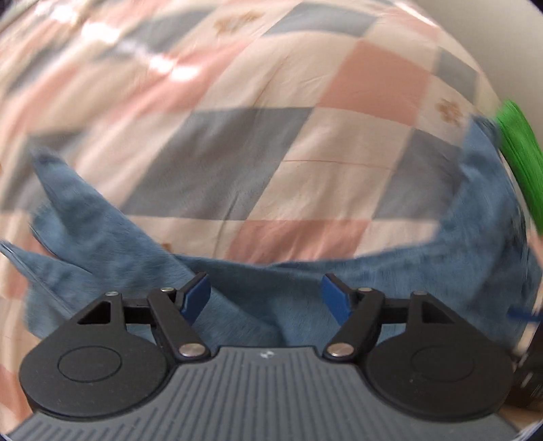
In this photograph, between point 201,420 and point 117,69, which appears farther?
point 117,69

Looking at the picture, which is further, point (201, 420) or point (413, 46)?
point (413, 46)

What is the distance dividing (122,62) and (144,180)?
0.200 meters

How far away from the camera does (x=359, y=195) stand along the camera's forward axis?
245mm

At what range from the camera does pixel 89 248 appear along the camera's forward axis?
0.660 ft

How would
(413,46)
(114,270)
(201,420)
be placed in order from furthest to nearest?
(413,46), (114,270), (201,420)

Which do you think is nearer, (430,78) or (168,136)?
(168,136)

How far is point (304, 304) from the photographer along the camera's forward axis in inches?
8.40

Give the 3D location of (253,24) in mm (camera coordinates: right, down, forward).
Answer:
(-19, -252, 262)

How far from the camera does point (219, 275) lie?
21.2cm

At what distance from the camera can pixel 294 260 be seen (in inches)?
8.91

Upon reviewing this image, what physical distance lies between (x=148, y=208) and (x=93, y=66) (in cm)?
25.7

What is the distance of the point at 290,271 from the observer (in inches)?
8.54

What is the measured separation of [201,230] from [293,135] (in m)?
0.130

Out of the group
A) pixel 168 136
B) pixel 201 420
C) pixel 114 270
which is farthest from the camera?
pixel 168 136

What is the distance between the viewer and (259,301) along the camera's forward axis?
0.213 meters

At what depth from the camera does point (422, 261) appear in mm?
222

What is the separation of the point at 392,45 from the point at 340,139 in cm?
20.5

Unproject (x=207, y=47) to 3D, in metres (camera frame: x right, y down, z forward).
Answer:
(-0.077, -0.214, 0.262)

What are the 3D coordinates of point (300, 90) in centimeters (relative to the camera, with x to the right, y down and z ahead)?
(3.6, -13.6, 24.9)

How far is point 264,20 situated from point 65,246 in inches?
14.42

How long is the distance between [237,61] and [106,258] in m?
0.255

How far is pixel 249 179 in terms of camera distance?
0.238 meters
